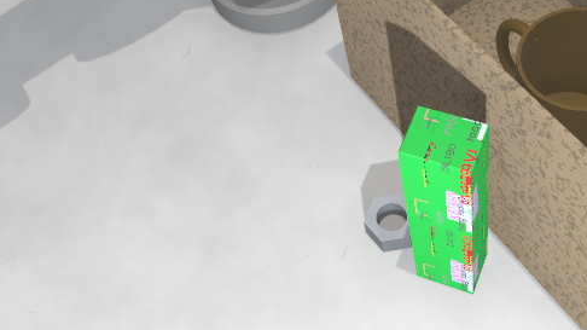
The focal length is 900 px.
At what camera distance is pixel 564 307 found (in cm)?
66.6

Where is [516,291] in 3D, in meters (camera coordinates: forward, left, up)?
(0.684, -0.168, -0.095)

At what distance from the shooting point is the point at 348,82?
803 mm

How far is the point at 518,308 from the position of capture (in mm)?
678

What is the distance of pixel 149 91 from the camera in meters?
0.84

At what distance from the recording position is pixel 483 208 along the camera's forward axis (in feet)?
2.01

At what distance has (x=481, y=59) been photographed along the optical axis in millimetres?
530

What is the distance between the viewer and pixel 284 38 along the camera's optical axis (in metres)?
0.84

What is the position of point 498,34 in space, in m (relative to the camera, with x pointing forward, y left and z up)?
(0.709, -0.162, 0.103)

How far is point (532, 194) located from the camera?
0.59 metres

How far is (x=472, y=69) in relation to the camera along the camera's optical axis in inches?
21.66

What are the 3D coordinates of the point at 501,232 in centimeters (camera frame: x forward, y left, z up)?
(69.1, -15.9, -5.1)
